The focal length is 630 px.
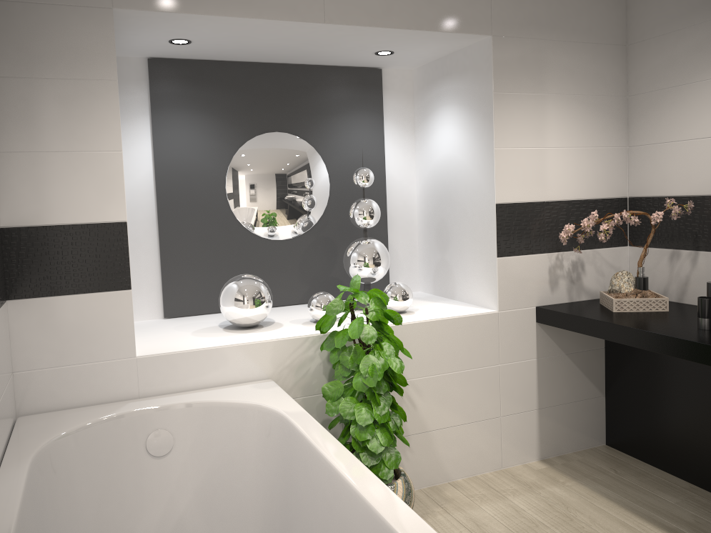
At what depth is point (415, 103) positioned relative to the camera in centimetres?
392

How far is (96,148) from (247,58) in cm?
124

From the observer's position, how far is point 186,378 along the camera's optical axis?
270 centimetres

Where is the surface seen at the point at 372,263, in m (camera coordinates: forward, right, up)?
(3.42, 0.09, 0.01)

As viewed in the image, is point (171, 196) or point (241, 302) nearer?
point (241, 302)

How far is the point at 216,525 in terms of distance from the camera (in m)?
2.54

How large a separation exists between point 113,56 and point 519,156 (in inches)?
78.3

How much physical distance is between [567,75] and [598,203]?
72 cm

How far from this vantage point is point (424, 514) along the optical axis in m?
2.95

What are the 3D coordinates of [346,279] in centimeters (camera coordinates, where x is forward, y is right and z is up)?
(384, -6, -8)

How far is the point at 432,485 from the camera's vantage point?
3229 mm

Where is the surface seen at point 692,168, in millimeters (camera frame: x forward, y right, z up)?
(3187, 1698, 496)

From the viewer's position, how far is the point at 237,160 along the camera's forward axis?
3.51 metres

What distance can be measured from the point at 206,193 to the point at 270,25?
3.45 ft

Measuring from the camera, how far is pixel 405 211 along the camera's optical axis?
3985 mm

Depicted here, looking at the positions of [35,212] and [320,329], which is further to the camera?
[320,329]

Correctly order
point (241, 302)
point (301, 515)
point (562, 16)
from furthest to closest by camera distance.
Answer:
1. point (562, 16)
2. point (241, 302)
3. point (301, 515)

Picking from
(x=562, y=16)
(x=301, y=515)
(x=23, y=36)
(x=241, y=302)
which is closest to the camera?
(x=301, y=515)

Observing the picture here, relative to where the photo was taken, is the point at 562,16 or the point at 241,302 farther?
the point at 562,16

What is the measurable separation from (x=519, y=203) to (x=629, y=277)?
67 cm

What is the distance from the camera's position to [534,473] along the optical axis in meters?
3.33

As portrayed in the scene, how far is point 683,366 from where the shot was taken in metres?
3.12

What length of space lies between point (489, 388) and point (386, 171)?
57.1 inches
